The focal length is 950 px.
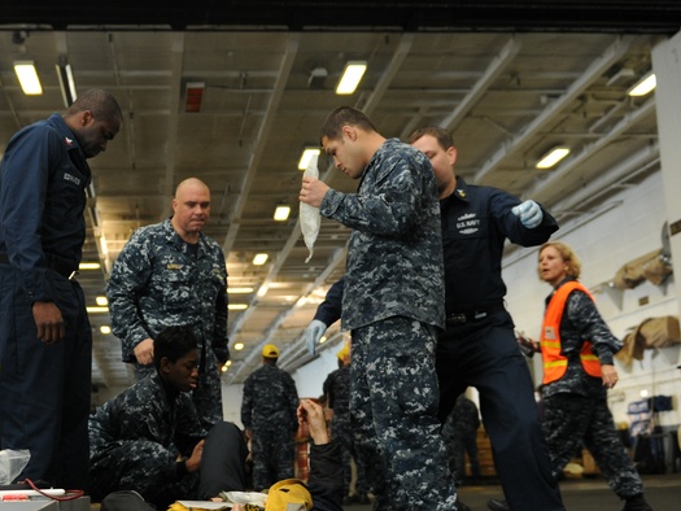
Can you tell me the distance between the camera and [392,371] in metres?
3.25

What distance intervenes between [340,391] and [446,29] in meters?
4.55

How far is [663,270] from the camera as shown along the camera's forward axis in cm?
1757

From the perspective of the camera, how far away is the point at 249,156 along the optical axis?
16530 mm

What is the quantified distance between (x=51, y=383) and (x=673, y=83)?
10509 millimetres

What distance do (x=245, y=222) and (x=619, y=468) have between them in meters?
15.6

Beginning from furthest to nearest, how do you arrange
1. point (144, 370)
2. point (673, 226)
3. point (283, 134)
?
point (283, 134), point (673, 226), point (144, 370)

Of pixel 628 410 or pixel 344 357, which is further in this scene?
pixel 628 410

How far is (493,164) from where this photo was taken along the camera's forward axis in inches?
685

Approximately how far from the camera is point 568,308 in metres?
5.59

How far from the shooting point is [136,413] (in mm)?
3502

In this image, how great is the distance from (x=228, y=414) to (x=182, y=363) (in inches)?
1862

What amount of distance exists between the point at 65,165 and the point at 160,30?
757 centimetres

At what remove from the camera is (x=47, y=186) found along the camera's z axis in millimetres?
3617

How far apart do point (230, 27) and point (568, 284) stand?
6568mm

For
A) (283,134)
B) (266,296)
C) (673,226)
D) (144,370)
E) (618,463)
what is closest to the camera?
(144,370)

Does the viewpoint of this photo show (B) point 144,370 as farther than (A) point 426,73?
No

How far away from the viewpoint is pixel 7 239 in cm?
341

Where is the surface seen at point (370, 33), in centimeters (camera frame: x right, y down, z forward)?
(34, -270, 1180)

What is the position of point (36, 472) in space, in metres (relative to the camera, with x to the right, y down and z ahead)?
(-1.03, 0.74, 3.13)

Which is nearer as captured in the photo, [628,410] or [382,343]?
[382,343]

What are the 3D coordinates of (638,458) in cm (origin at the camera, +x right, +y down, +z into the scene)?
(507, 350, 1700)

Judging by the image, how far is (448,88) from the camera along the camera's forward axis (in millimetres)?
14480
